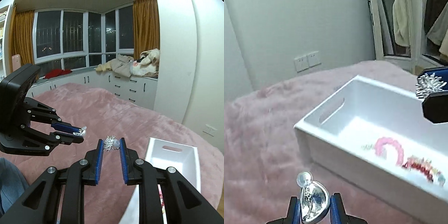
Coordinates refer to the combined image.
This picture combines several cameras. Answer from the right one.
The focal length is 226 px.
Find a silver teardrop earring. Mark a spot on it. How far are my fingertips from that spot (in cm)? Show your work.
Where the fingertips would meet: pixel (310, 204), depth ≈ 13.1 cm
Silver teardrop earring: pixel (313, 205), depth ≈ 11.6 cm
Forward = object depth - fingertip depth = 11.6 - 13.1 = -1.5 cm
Right of the fingertips ≈ 0.2 cm
Down from the fingertips ≈ -0.4 cm
Straight-line distance = √(forward² + right² + down²) = √((-1.5)² + 0.2² + (-0.4)²) = 1.6 cm
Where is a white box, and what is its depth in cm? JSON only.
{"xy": [386, 127], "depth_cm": 44.8}
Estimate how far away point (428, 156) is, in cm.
38.6
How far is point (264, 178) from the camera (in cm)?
40.4
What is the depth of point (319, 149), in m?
0.374
